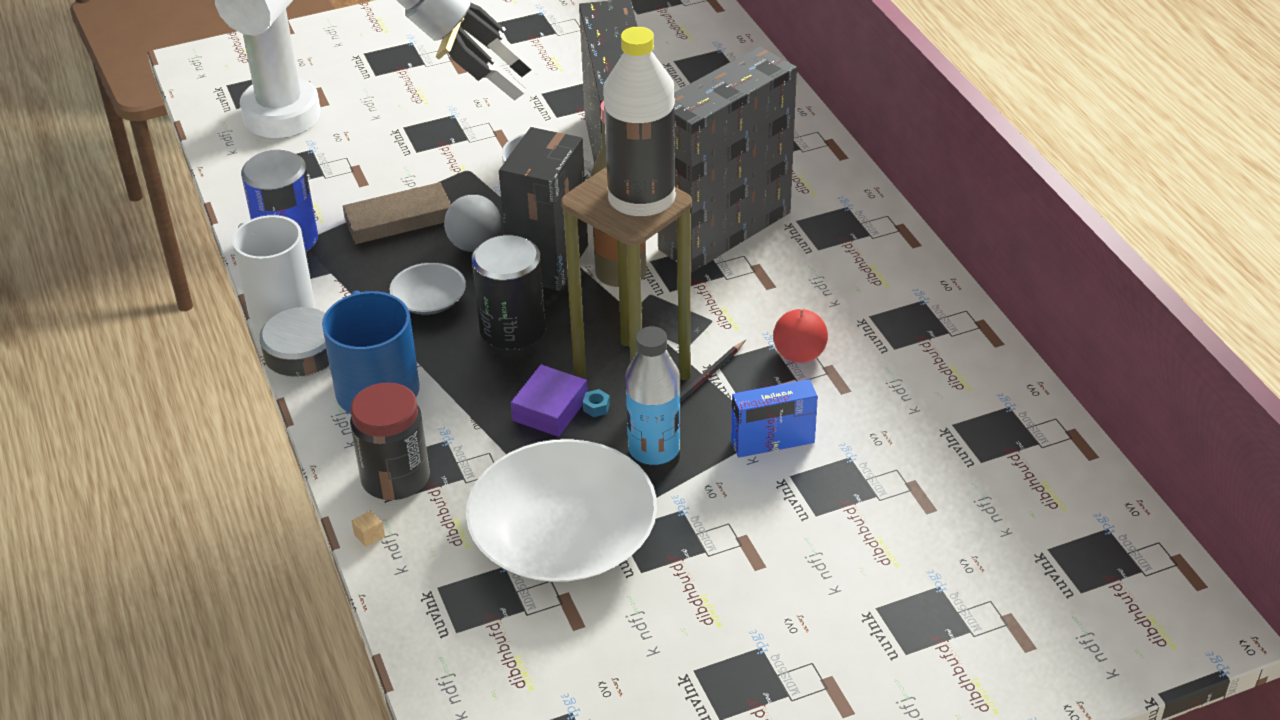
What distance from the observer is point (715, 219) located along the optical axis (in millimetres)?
2057

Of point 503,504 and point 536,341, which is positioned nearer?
point 503,504

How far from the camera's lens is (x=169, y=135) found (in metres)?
3.787

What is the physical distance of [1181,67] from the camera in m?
3.892

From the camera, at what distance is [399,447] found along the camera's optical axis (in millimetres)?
1770

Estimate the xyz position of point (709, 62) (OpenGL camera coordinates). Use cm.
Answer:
(9.3, 39.9, -240.2)

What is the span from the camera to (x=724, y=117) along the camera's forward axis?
1.972 metres

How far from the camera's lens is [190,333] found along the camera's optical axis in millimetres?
3320

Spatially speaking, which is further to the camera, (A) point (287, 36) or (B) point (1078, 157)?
(B) point (1078, 157)

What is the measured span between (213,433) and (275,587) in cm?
38.7

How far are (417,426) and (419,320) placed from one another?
0.275 meters

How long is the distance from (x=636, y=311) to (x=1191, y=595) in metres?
0.604

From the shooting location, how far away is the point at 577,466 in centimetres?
182.8

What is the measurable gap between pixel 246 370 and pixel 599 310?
4.532 feet

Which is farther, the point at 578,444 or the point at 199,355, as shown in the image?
the point at 199,355

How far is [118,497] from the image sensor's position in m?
3.016

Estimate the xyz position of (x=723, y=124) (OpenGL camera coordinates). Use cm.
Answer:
(9.2, 26.0, -197.7)
